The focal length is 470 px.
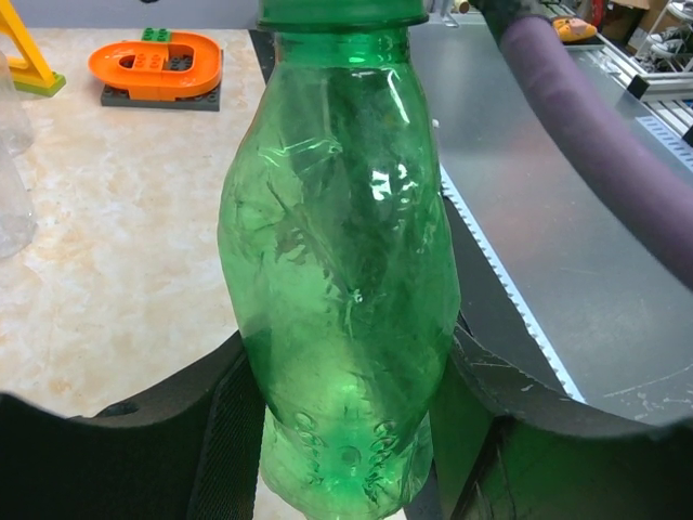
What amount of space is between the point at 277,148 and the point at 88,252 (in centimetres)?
36.8

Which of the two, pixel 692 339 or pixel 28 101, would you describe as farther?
pixel 28 101

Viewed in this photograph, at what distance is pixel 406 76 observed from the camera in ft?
0.30

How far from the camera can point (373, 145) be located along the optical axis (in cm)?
8.8

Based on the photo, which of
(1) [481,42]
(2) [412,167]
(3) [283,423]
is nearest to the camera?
(2) [412,167]

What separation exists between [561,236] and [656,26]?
2.89 meters

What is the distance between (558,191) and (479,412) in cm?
50.4

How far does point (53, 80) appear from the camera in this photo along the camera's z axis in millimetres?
518

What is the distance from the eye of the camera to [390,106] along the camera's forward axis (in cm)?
8.8

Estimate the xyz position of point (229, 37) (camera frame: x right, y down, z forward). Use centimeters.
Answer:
(-16.6, -31.5, 66.0)

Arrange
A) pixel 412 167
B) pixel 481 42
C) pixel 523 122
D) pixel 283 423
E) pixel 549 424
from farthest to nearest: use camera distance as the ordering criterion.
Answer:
pixel 481 42
pixel 523 122
pixel 283 423
pixel 412 167
pixel 549 424

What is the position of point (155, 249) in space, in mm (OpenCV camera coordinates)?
(-166, -9, 407)

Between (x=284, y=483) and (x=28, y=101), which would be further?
(x=28, y=101)

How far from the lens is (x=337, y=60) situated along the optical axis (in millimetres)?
85

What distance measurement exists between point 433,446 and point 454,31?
0.78 m

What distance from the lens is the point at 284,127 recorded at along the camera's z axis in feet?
0.29

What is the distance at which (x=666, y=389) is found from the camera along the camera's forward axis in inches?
15.00

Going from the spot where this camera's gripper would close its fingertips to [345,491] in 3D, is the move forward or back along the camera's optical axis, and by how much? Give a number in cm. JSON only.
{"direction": "back", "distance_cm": 2.7}

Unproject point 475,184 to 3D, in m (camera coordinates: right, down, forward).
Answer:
(0.144, -0.084, 0.518)

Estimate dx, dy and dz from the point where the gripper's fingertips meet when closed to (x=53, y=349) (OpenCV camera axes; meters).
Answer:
(-0.213, 0.045, 0.188)

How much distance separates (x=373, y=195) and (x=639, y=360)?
1.334ft

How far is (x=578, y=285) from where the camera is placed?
442 mm

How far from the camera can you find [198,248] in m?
0.41

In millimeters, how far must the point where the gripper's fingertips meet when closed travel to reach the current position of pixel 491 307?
292

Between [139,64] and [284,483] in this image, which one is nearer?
[284,483]

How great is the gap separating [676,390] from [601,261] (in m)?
0.14

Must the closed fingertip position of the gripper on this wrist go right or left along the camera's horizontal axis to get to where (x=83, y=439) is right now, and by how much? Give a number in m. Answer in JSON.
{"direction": "left", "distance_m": 0.026}
